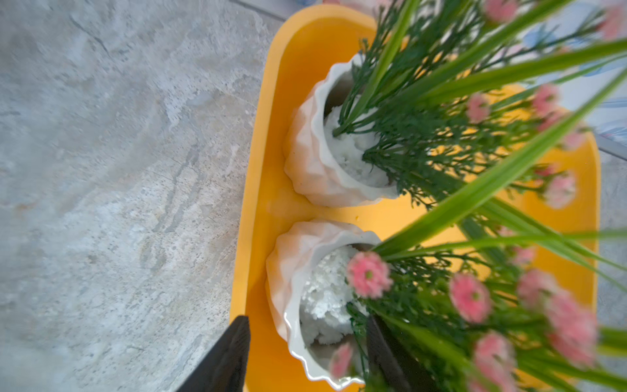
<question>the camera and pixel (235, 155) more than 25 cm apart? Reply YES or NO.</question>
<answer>NO</answer>
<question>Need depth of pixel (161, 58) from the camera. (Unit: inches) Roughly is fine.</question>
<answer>It's roughly 7 in from the lens.</answer>
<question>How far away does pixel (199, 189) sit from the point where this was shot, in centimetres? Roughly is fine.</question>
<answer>It's about 18 cm away.</answer>
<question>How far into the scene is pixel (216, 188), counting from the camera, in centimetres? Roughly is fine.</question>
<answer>The depth is 18 cm.</answer>
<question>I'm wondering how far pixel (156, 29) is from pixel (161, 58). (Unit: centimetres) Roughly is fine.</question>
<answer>I'd say 2 cm.</answer>
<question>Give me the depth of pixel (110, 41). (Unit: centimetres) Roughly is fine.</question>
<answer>About 16 cm from the camera.</answer>
